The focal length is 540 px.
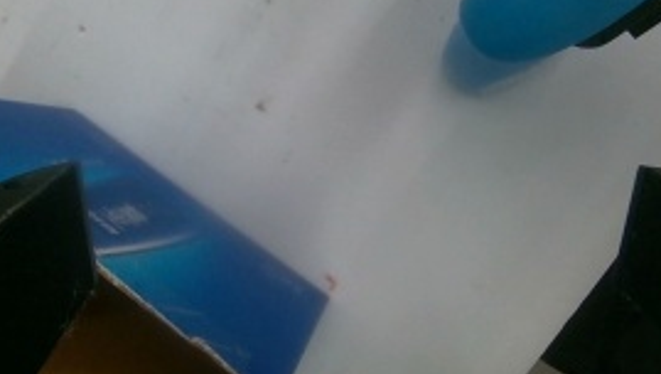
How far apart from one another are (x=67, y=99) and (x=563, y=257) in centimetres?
38.2

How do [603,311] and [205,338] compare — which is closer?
[205,338]

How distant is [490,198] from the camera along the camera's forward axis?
371 millimetres

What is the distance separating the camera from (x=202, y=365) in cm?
39.4

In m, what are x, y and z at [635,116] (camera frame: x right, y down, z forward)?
(0.197, -0.046, 0.354)

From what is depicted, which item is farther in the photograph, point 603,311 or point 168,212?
point 603,311

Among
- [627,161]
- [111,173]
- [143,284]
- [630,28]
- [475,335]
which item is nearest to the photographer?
[630,28]

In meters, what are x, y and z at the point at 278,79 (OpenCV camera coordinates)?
(-0.038, -0.077, 0.381)

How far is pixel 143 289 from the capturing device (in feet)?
0.788

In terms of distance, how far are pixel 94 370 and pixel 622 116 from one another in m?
0.374

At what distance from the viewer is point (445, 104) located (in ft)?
1.208

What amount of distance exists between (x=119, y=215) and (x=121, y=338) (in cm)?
12.9

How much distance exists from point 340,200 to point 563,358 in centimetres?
30.0

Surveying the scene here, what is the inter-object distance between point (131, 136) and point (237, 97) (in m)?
0.090

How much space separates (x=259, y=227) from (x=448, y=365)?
16.6 centimetres

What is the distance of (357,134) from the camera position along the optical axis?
0.378m

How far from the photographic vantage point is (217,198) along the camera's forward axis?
0.396m

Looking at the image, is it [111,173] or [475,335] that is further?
[475,335]

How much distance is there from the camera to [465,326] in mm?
382

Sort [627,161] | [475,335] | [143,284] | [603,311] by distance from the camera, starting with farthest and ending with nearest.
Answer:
[603,311], [475,335], [627,161], [143,284]

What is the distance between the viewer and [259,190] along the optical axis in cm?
39.1

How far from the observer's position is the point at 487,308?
0.379m

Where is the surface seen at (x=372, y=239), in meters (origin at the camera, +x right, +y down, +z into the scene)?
(0.029, 0.037, 0.384)
